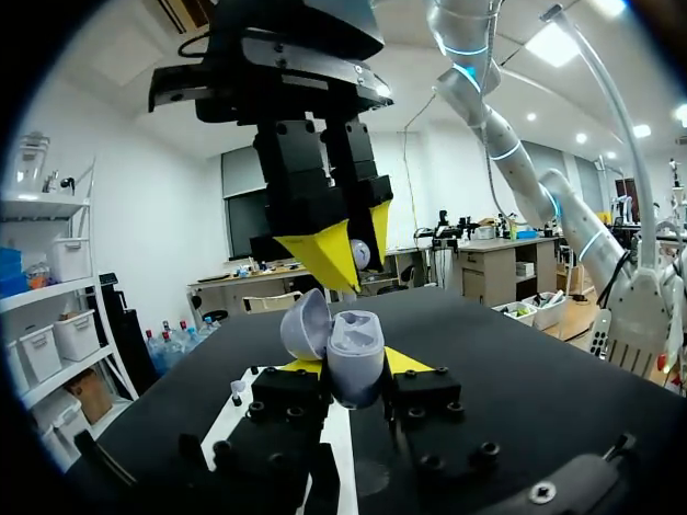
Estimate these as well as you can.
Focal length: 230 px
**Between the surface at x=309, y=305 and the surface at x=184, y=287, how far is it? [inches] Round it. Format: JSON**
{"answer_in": 109}

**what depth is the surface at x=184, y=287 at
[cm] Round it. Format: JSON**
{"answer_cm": 217}

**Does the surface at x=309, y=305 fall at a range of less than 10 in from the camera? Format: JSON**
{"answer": true}

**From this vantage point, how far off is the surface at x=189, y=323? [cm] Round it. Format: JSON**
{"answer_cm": 211}

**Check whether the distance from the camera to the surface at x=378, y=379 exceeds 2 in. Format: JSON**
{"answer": true}

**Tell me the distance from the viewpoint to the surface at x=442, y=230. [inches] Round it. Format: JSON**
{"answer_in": 73}

